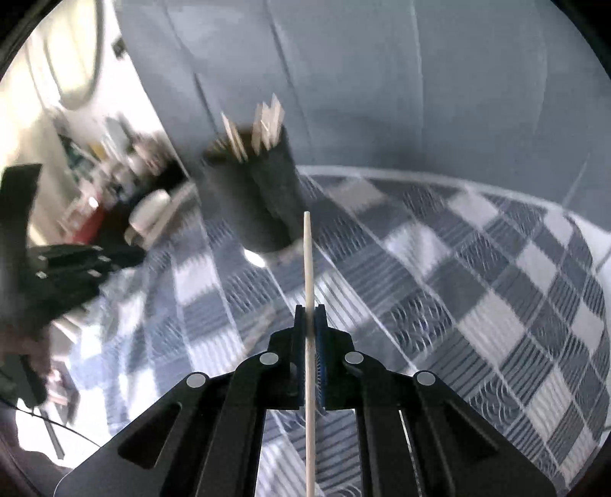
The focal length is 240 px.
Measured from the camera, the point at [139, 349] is 27.5 cm away.
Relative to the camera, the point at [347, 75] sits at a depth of 27.3 cm.
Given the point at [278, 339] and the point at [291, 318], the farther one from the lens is the point at [291, 318].
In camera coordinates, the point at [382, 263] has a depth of 29.4 cm.
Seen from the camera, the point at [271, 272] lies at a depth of 32.1 cm.
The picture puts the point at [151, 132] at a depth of 48.4 cm.
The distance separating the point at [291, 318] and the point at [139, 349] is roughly 24.9 cm.
